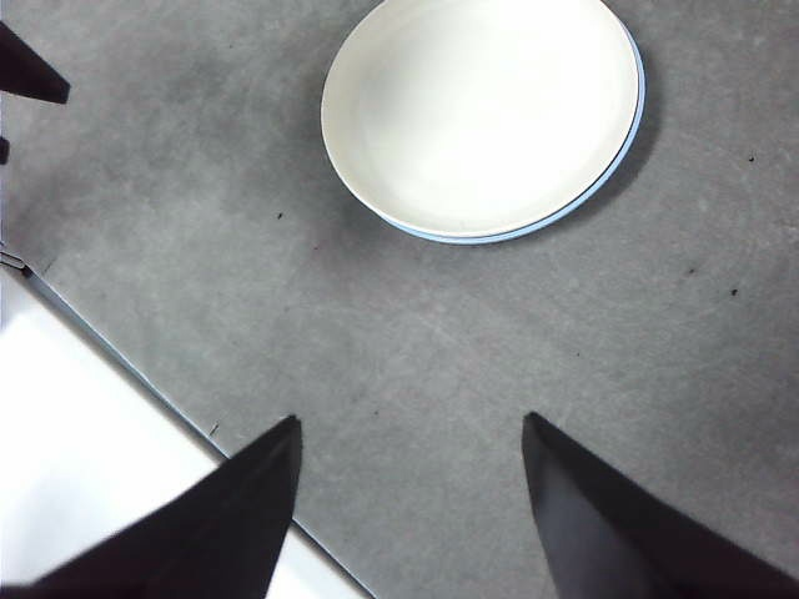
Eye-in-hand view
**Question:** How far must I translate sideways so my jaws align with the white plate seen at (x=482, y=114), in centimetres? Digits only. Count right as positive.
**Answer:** 5.0

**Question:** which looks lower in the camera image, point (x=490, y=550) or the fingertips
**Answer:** point (x=490, y=550)

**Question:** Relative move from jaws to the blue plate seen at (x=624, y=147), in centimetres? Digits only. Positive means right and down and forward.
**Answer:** 12.5, -3.5, 23.4

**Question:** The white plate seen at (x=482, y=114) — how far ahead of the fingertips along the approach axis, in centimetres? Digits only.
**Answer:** 30.3

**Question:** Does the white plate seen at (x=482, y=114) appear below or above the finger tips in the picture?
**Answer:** above

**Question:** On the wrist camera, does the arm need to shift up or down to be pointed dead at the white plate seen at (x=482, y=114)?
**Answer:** up

